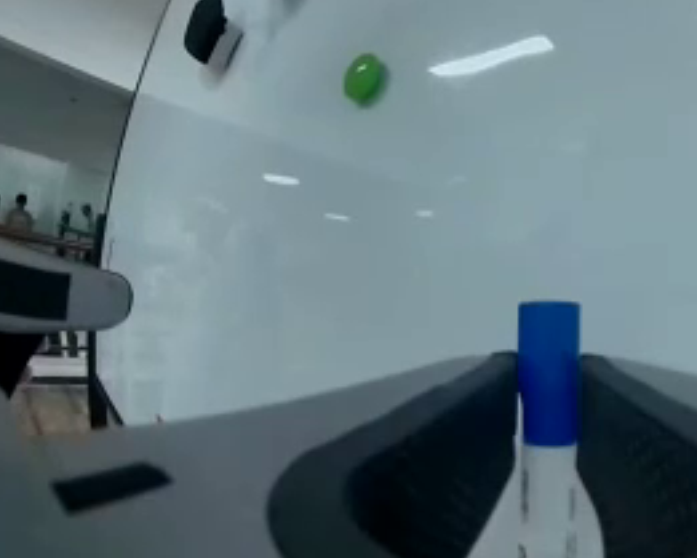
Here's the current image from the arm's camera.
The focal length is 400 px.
For the spot at column 265, row 372 versus the spot at column 554, row 311, closer to the camera is the spot at column 554, row 311.
By my estimate, the spot at column 596, row 124 is 12.7 cm from the camera.
The spot at column 690, row 33 lies at roughly 9.3 cm from the camera.
The spot at column 484, row 246 is at a depth of 16.9 cm.
